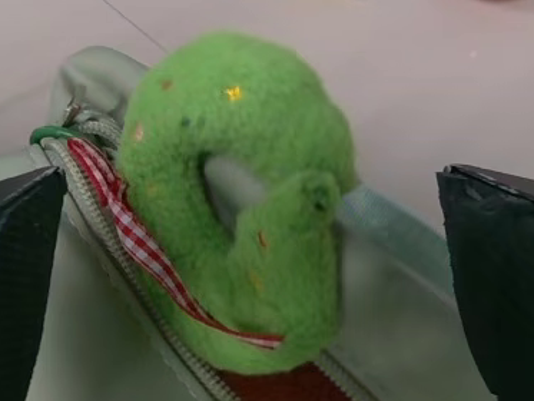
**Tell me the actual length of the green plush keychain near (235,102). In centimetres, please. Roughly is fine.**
Roughly 7 cm at its longest.

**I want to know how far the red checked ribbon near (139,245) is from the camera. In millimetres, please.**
It's 129 mm away.

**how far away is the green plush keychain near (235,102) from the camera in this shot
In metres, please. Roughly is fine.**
Depth: 0.12 m.

